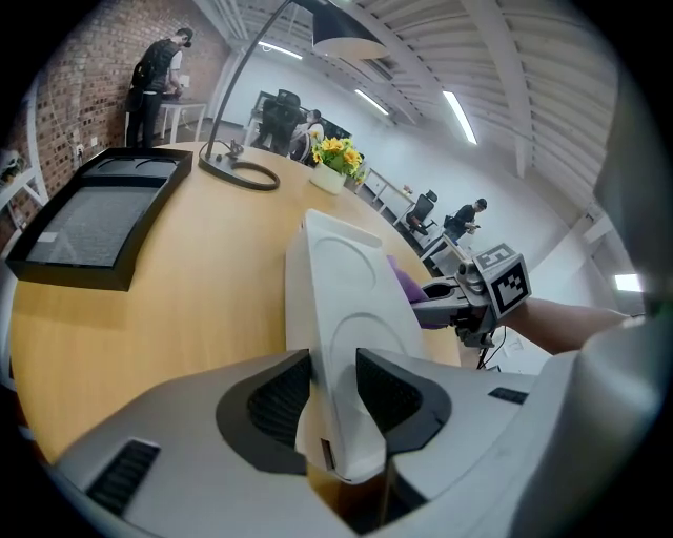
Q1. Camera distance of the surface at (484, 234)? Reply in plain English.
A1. Looks like 2.29 meters.

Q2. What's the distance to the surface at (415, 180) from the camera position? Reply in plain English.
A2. It's roughly 3.45 meters from the lens.

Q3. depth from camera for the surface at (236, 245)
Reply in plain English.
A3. Depth: 0.20 meters.

